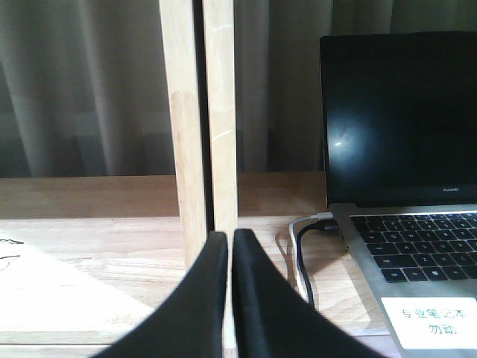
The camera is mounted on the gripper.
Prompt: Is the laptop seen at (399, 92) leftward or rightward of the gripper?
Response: Right, as far as I can tell.

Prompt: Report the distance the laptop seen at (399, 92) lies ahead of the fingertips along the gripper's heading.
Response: That'd be 36.4 cm.

